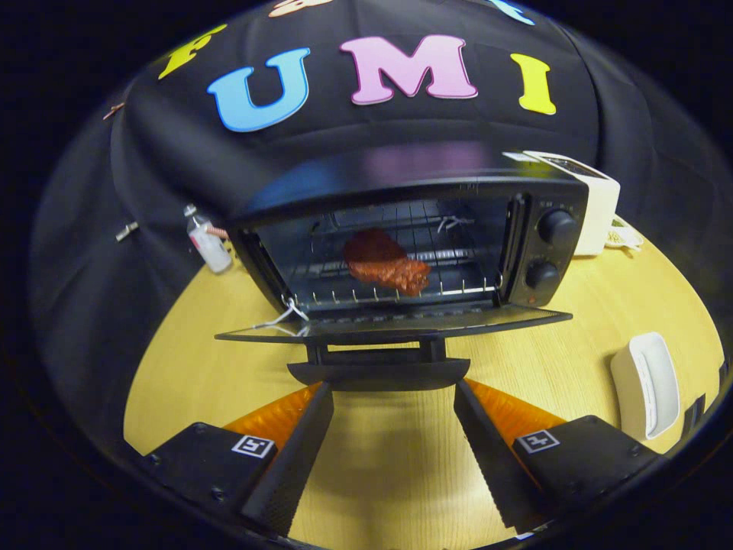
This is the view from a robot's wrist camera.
The photo places pixel x=308, y=310 at a depth of 11.5 inches.
Measured in 3D, the distance from pixel x=308, y=310 to pixel x=340, y=178 is 6.9 inches.
Pixel x=255, y=321 appears at a camera distance of 14.1 inches.
The estimated depth of pixel x=456, y=156 from the camera is 8.9 inches.
Pixel x=340, y=178 sits 8.3 inches from the camera.
Out of pixel x=240, y=396 and pixel x=250, y=129, closest to the camera is pixel x=240, y=396.
